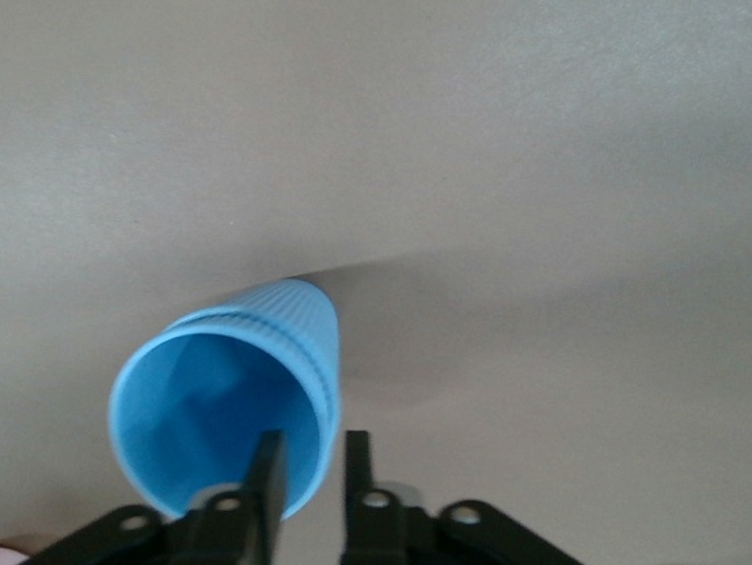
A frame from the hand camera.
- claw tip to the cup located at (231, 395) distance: 12.0 centimeters.
